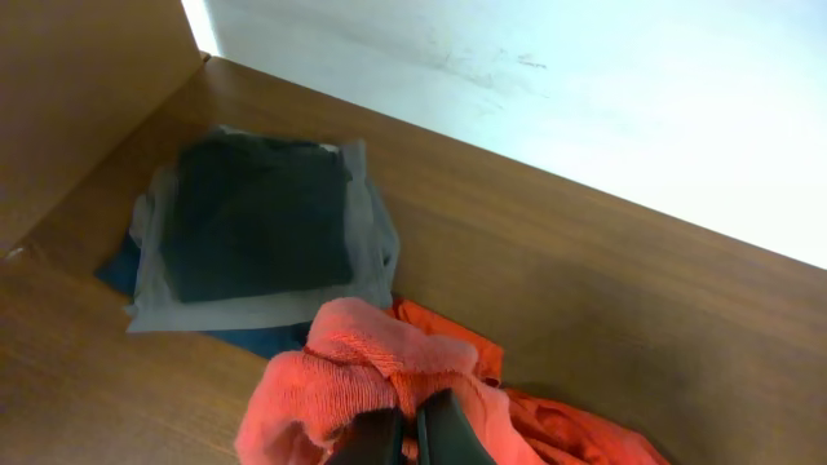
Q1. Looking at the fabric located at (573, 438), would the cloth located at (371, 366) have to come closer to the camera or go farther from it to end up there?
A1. Farther.

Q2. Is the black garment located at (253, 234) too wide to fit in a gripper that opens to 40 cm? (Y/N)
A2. N.

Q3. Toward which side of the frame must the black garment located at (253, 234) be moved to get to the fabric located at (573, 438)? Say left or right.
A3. Right.

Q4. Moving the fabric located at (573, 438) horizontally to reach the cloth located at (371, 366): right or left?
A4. Left.

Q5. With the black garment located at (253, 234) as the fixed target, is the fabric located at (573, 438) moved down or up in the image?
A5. Up.

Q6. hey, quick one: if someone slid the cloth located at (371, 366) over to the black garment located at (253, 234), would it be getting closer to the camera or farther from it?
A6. Farther.

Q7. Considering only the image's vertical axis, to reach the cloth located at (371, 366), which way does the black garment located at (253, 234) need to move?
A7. Down.

